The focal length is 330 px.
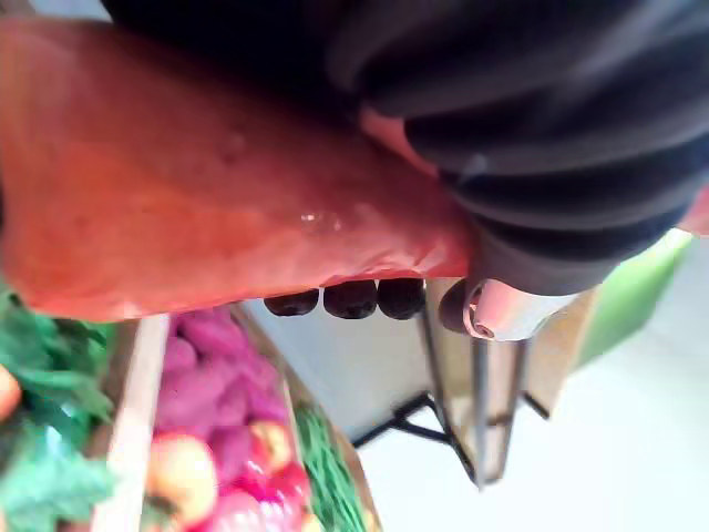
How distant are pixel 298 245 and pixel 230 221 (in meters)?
0.02

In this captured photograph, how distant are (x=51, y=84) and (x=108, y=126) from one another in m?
0.01

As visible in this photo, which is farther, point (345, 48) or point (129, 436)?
point (129, 436)

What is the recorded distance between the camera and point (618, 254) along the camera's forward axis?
0.07 m

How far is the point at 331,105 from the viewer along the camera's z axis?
8.0cm

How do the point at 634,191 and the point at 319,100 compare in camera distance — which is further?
the point at 319,100

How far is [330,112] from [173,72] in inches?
1.36

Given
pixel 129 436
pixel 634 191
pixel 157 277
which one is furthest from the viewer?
pixel 129 436

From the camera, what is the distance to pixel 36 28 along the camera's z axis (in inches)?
2.57

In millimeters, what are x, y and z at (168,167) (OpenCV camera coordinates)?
(-40, -22, 69)

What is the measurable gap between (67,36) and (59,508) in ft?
0.64

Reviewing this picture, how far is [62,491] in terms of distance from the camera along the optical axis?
15.6cm

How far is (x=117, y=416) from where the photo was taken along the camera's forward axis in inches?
7.48

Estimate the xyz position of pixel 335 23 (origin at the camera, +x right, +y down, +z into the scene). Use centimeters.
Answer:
(-0.6, -5.1, 6.7)

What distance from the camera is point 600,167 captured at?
0.189ft

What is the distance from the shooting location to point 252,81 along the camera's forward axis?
8.5cm

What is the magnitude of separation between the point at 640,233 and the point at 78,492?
0.796 ft

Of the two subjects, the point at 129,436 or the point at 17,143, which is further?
the point at 129,436

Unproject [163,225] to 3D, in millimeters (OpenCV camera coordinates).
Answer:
(-43, -11, 72)

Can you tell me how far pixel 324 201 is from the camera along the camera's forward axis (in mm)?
83

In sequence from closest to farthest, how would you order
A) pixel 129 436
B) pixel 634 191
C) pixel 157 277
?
pixel 634 191
pixel 157 277
pixel 129 436

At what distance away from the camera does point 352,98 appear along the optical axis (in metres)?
0.07
